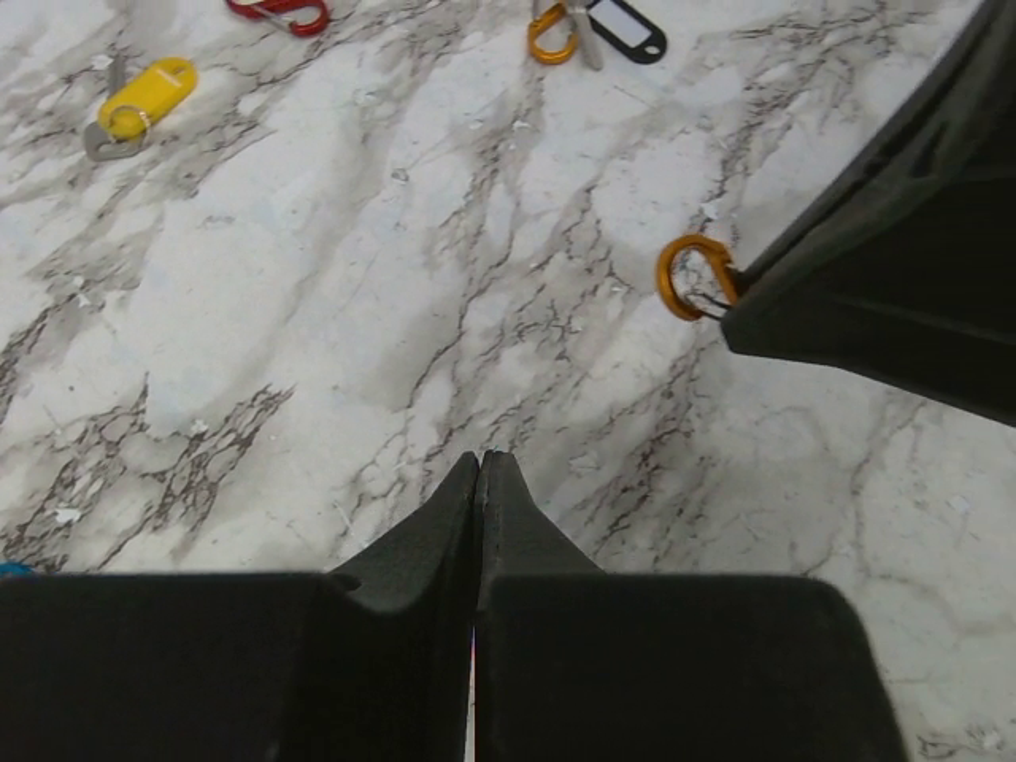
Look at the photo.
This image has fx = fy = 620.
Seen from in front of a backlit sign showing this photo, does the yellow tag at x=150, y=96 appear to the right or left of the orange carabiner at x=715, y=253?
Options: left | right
left
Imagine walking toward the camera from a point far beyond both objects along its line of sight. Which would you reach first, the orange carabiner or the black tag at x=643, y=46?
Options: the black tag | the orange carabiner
the black tag
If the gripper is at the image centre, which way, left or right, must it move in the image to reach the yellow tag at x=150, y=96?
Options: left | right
left
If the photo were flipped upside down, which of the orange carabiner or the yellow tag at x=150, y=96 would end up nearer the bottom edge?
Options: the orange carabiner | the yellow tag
the yellow tag
